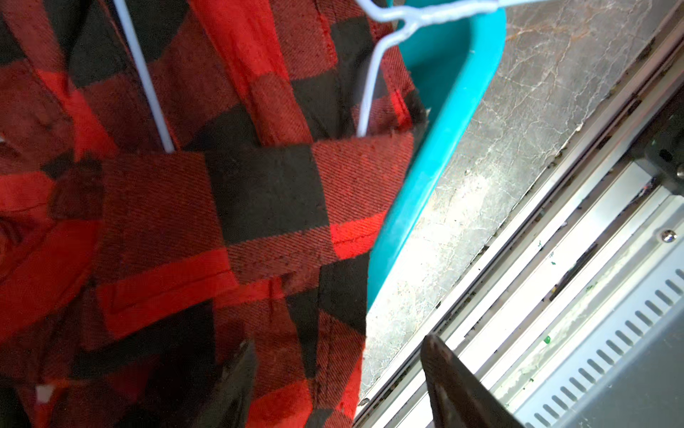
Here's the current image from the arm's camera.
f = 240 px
Input: Operator question: is the plaid shirt located at column 258, row 193 to the gripper's left in this view? Answer yes or no.
Output: Yes.
Input: What is the projected distance from the fingertips to the plaid shirt located at column 258, row 193 along the approach direction, in centimetres?
Output: 2.0 centimeters.
Input: Gripper-frame vertical error to the plaid shirt located at column 258, row 193, in centimetres?
Output: Up 5.4 centimeters.
